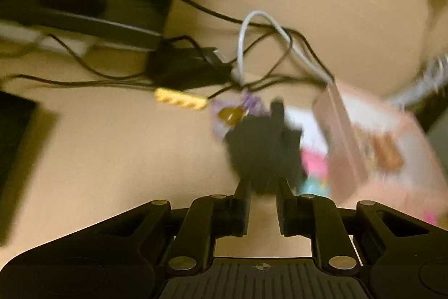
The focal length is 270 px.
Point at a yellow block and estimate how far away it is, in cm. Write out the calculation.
Pixel: (179, 99)
Endpoints: (154, 93), (207, 105)
Apparent size = √((207 − 154)² + (105 − 93)²) = 54 px
Real size ≈ 6.7 cm
Distance = focal length × real size / apparent size = 270 × 6.7 / 54 = 33.5 cm
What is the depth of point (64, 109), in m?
0.24
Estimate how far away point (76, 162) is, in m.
0.21
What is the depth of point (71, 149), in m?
0.21
